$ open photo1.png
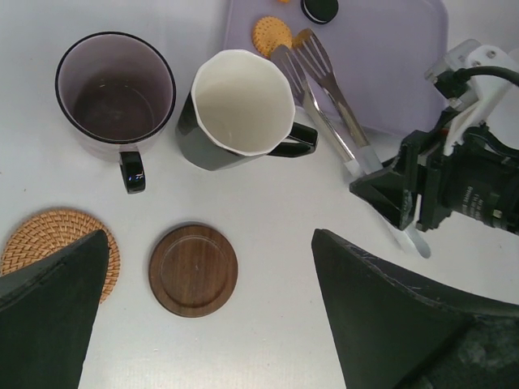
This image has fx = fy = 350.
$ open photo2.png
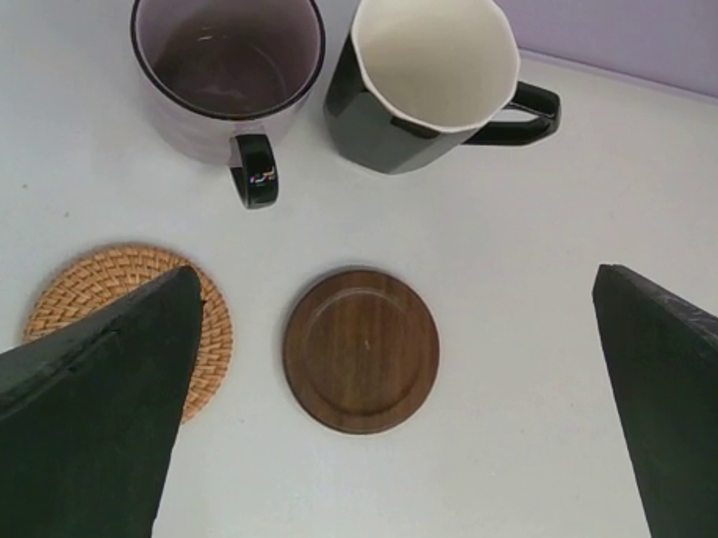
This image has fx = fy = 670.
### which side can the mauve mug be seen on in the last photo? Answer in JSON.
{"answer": "left"}

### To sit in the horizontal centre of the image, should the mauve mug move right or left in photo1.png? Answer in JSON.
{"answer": "right"}

